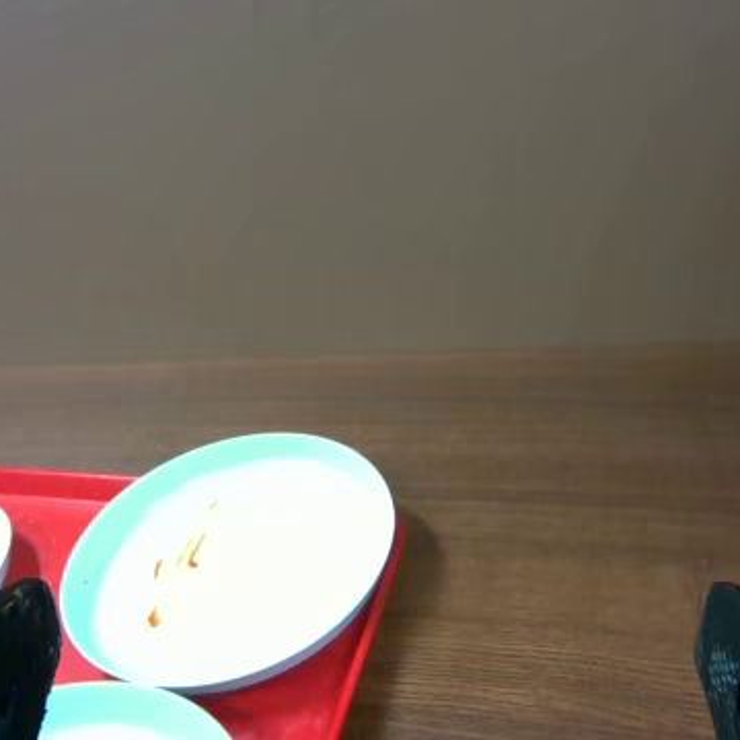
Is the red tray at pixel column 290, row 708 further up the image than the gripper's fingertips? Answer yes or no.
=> No.
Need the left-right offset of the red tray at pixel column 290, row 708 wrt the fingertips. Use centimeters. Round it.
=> 4 centimeters to the left, approximately.
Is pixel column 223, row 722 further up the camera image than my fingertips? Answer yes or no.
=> No.
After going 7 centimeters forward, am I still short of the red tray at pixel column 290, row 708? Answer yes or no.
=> yes
